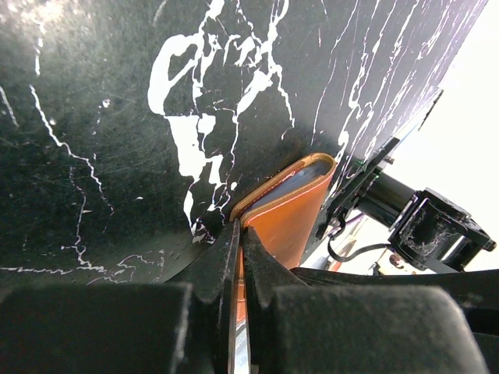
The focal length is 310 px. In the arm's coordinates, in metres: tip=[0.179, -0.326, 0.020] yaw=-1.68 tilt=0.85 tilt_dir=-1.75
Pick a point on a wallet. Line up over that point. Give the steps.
Wallet: at (281, 209)
Where the gripper would land: (231, 220)
Gap right in the picture ≈ 0.022 m
Gap up in the picture ≈ 0.000 m
Picture right, in the arm's axes = (cos(yaw), sin(yaw)) = (cos(-1.68), sin(-1.68)) = (-0.109, -0.994)
Picture up, in the arm's axes = (-sin(yaw), cos(yaw)) = (0.994, -0.109)
Move = gap right × picture right + gap up × picture up = 0.022 × (-0.109, -0.994) + 0.000 × (0.994, -0.109) = (-0.002, -0.022) m
Goal = tip + move = (0.179, -0.326) + (-0.002, -0.022) = (0.177, -0.348) m
Length of the move = √((-0.002)² + (-0.022)²) = 0.022 m
Lined up already (within 0.02 m)? 0.022 ≥ 0.02, so no
